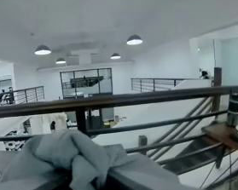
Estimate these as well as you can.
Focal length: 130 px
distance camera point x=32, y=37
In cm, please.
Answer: 408
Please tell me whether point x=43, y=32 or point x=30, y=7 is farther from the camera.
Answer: point x=43, y=32
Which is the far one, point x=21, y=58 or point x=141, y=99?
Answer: point x=21, y=58
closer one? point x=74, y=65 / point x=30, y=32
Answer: point x=30, y=32
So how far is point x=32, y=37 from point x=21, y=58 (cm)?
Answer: 101
